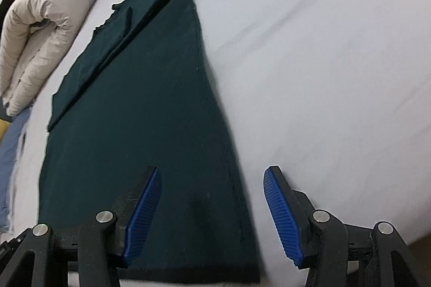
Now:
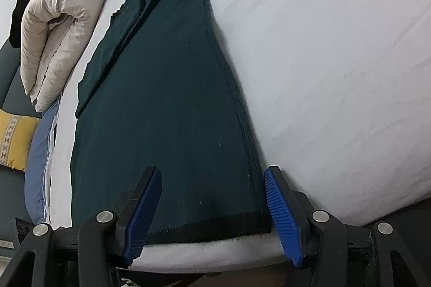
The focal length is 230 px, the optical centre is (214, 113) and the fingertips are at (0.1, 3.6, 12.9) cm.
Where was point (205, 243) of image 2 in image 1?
[185, 285]
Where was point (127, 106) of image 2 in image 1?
[105, 127]
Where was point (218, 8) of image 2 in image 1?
[211, 46]
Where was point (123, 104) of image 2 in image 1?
[101, 124]
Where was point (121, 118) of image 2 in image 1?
[98, 139]
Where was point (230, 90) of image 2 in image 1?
[221, 139]
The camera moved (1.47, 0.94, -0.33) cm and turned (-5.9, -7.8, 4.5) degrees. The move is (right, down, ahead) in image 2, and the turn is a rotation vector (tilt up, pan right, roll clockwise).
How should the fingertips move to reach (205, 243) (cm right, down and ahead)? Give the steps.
Match in image 1: (185, 285)
Lens distortion: large, but it has little effect on this depth
With the camera's turn undone = (185, 285) rotated by (5.9, 7.8, -4.5) degrees = (229, 250)
Shift in x = 229 − 205 = 24 px
Pixels from centre = 229 − 214 = 15 px
Depth = (focal length × move right − pixels from centre × move ahead) / shift = (230 × 1.47 − 15 × (-0.33)) / 24 = (338.1 − (-4.95)) / 24 = 343.05 / 24 = 14.3 cm
Right of the camera ≈ -0.6 cm
Down from the camera ≈ 9.1 cm
Offset = (right, down, depth) − fingertips = (-0.6, 9.1, 14.3) − (0.1, 3.6, 12.9) = (-0.7, 5.5, 1.4) cm
Would the fingertips close on that exact spot? no
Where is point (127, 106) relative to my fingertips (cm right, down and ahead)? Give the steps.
Match in image 1: (105, 127)
Lens distortion: too large to triangulate
Depth by eye ≈ 27.7 cm
Right of the camera ≈ -10.9 cm
Down from the camera ≈ -1.0 cm
Offset = (right, down, depth) − fingertips = (-10.9, -1.0, 27.7) − (0.1, 3.6, 12.9) = (-11.0, -4.6, 14.8) cm
Would the fingertips close on that exact spot? no
